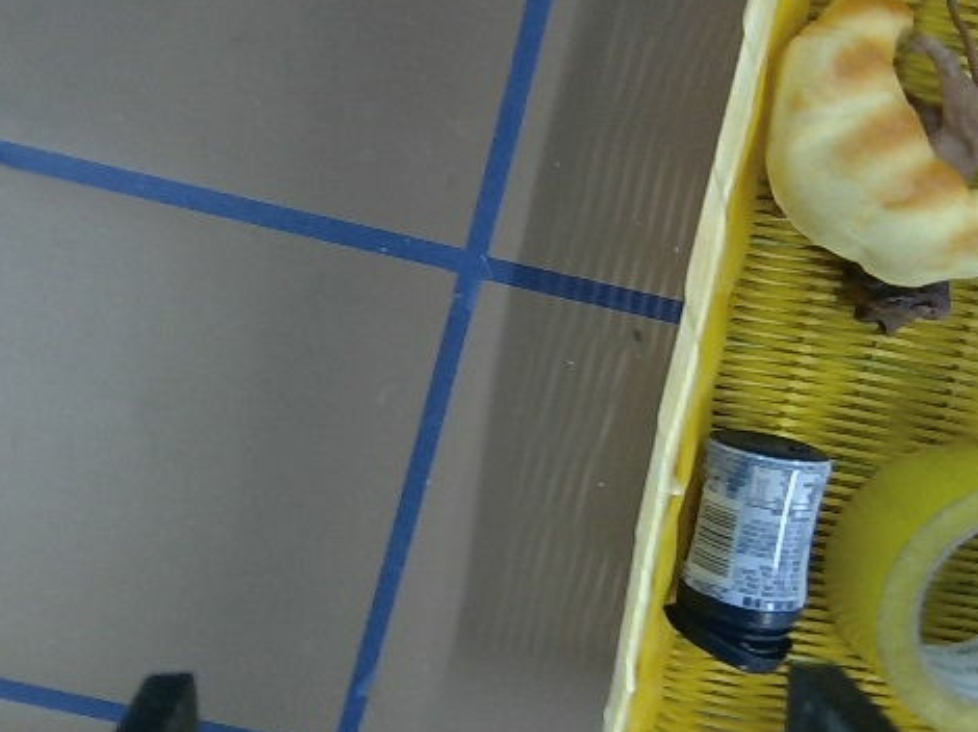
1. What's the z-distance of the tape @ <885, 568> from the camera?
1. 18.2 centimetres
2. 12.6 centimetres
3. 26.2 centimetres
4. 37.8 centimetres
4. 37.8 centimetres
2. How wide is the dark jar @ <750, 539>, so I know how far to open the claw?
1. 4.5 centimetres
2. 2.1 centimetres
1. 4.5 centimetres
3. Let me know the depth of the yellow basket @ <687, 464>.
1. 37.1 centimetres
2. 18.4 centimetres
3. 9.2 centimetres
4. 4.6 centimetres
1. 37.1 centimetres
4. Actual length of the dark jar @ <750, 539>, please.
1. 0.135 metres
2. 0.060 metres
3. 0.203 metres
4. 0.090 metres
4. 0.090 metres
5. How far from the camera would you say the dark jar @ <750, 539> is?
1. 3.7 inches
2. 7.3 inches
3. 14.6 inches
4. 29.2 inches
3. 14.6 inches
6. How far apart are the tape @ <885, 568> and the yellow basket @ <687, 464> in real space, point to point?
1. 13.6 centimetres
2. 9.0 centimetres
2. 9.0 centimetres
